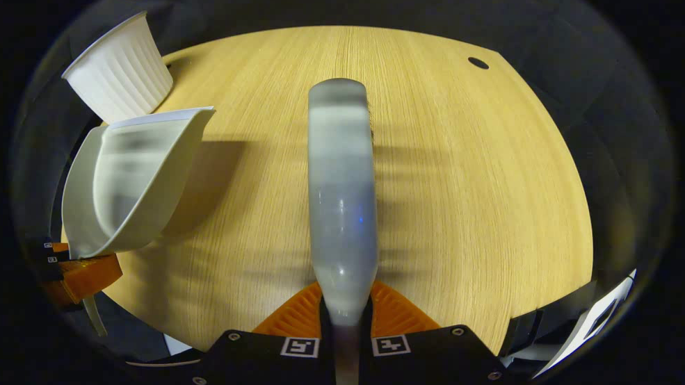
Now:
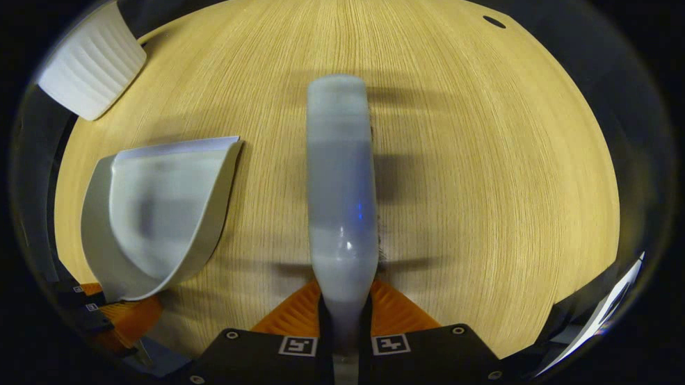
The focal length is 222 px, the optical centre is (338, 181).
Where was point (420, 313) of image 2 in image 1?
on the gripper
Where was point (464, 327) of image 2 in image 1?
on the gripper
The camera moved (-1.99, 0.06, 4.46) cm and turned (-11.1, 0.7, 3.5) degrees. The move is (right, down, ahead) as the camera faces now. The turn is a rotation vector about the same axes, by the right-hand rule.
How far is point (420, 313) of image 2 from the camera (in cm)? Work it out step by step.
Match in image 1: it moves with the camera, so can't triangulate
Depth: about 8.9 cm
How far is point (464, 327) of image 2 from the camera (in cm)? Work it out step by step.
Match in image 1: it moves with the camera, so can't triangulate
Depth: about 6.2 cm
